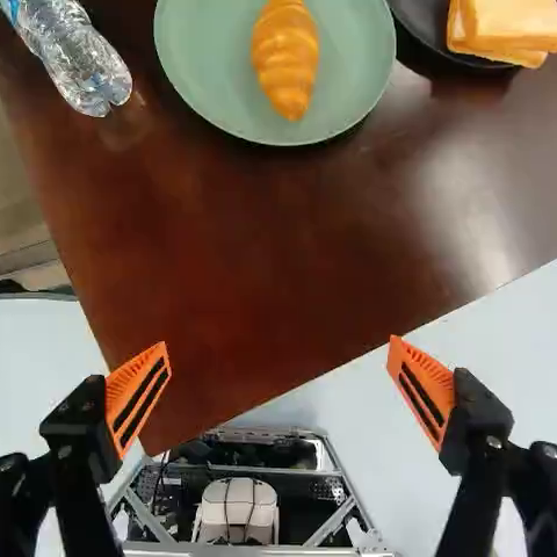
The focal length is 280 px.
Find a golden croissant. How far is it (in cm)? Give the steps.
Location: (287, 59)
Edge pixels: (252, 60), (318, 60)
Apparent size = 318 - 252 = 66 px
True size ~ 6.5 cm
Distance from the camera = focal length * true size / apparent size = 280 * 6.5 / 66 = 27.6 cm
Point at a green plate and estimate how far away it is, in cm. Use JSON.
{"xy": [359, 69], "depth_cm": 30.2}
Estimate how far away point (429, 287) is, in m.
0.304
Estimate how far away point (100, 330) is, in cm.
27.2
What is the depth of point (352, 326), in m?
0.294
